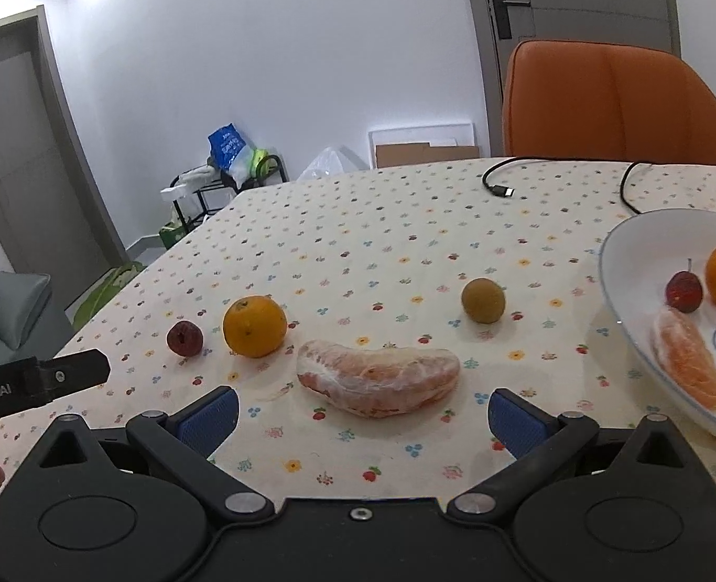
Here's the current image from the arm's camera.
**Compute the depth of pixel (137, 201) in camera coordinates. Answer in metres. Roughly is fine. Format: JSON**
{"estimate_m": 2.3}

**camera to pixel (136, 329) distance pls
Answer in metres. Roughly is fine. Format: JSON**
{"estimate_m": 0.3}

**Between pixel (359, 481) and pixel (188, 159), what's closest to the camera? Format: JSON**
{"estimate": "pixel (359, 481)"}

